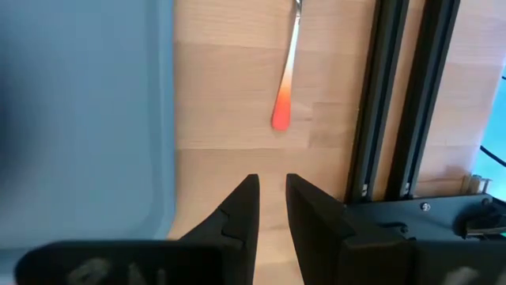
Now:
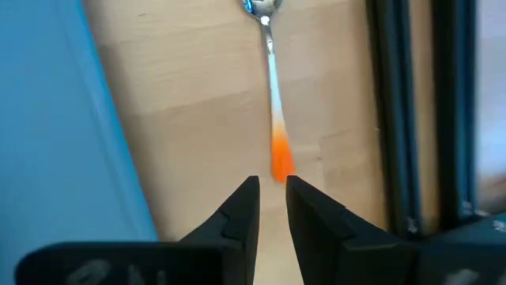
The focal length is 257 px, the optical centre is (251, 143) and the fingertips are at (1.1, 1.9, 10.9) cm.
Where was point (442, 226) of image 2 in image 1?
[386, 197]
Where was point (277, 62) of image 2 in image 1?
[299, 33]
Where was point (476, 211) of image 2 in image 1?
[411, 192]
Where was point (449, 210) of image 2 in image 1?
[394, 186]
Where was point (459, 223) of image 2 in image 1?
[399, 198]
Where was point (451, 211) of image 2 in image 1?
[395, 188]
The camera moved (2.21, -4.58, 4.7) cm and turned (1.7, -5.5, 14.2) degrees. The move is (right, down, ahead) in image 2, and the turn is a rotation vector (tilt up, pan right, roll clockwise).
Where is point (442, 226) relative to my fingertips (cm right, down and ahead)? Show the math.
Match in image 1: (386, 197)
Lens distortion: small
Corrected for the turn = (386, 197) rotated by (-1.7, 5.5, -14.2) degrees = (431, 168)
Shift in y = 168 - 226 = -58 px
Pixels from centre = 168 - 143 = 25 px
Depth = (focal length * move down - pixels from centre * move ahead) / shift = (257 * (-4.58) - 25 * 4.7) / (-58) = (-1177.06 - 117.5) / (-58) = -1294.56 / (-58) = 22.3 cm
Right of the camera ≈ 16.8 cm
Down from the camera ≈ 7.3 cm
From the fingertips = (right, down, depth) - fingertips = (16.8, 7.3, 22.3) - (1.1, 1.9, 10.9) = (15.7, 5.4, 11.4) cm
If I closed now, would that point be between the fingertips? no
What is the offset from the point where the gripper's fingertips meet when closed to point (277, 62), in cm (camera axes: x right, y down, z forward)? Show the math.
Match in image 1: (299, 33)
Lens distortion: small
Corrected for the turn = (299, 33) rotated by (-1.7, 5.5, -14.2) degrees = (296, 29)
Shift in y = 29 - 62 = -33 px
Pixels from centre = 29 - 143 = -114 px
Depth = (focal length * move down - pixels from centre * move ahead) / shift = (257 * (-4.58) - (-114) * 4.7) / (-33) = (-1177.06 - (-535.8)) / (-33) = -641.26 / (-33) = 19.4 cm
Right of the camera = (x - centre x) * depth / focal length = (277 - 251) * 19.4 / 257 = 2.0 cm
Down from the camera = (y - centre y) * depth / focal length = (62 - 143) * 19.4 / 257 = -6.1 cm
From the fingertips = (right, down, depth) - fingertips = (2.0, -6.1, 19.4) - (1.1, 1.9, 10.9) = (0.9, -8.0, 8.5) cm
If I closed now, would that point be between the fingertips? no
